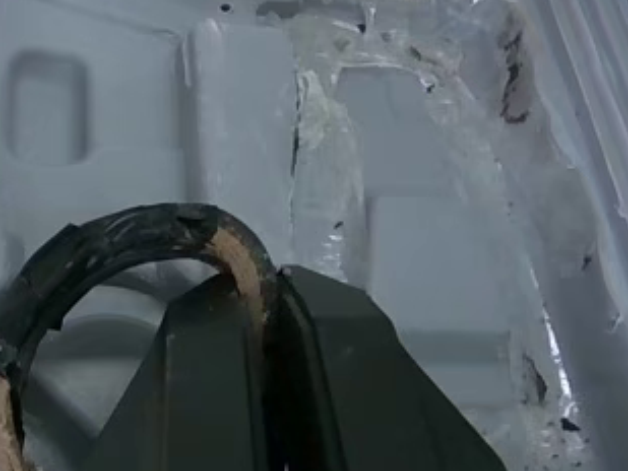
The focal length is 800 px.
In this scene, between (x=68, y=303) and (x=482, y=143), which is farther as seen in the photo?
(x=482, y=143)

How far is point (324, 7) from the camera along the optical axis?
0.558 feet

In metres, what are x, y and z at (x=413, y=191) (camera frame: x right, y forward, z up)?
(0.019, 0.159, 0.009)

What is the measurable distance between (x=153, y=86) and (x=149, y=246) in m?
0.063

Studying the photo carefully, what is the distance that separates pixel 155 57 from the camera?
15.1 cm

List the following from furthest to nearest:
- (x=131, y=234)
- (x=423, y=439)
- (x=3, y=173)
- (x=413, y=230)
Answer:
(x=413, y=230) > (x=3, y=173) > (x=131, y=234) > (x=423, y=439)

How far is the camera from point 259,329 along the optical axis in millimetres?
84

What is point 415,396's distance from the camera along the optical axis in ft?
0.242

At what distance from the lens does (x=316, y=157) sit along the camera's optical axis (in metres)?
0.154

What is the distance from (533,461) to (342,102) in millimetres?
76

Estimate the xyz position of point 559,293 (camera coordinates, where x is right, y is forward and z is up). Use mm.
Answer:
(44, 153, -11)

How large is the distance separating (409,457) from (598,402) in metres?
0.087

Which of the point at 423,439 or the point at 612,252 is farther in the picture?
the point at 612,252

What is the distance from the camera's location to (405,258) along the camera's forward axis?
0.481 feet

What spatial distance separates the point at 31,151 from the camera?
0.440ft

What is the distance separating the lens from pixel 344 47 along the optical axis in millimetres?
170

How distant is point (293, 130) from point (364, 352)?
0.071 metres

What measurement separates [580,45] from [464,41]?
2.4cm

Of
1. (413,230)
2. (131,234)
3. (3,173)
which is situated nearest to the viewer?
(131,234)

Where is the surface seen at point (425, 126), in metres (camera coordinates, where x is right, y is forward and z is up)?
(0.022, 0.169, 0.022)

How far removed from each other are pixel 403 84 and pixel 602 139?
0.041 m

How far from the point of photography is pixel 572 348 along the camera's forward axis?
14.9 cm
